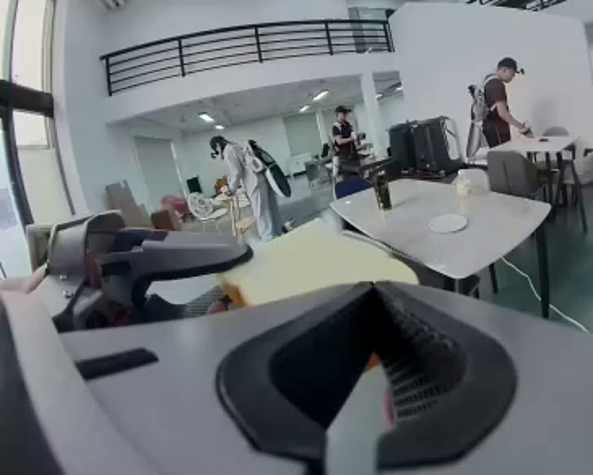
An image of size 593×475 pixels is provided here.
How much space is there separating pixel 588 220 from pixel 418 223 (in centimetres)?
199.7

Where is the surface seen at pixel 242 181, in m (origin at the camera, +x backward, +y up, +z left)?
(-3.036, 0.657, 0.670)

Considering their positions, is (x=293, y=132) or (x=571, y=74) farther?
(x=293, y=132)

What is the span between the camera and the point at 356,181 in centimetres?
170.7

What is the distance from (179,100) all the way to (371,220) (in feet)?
14.705

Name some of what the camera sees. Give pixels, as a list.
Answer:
- bread [307,259]

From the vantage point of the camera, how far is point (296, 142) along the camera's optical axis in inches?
240.05

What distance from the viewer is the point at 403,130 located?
384.3cm

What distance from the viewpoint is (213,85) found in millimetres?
3990

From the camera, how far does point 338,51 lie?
13.091ft

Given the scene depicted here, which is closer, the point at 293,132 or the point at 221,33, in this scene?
the point at 221,33

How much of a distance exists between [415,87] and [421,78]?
0.265m

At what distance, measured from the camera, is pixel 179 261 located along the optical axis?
0.176 meters

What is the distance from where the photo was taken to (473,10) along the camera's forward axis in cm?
182.8

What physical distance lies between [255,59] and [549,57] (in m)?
4.767

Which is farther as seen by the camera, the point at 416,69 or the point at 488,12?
the point at 416,69

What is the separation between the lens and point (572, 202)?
143.0 centimetres

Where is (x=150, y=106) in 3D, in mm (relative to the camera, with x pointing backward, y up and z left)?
(-3985, 2129, 2800)
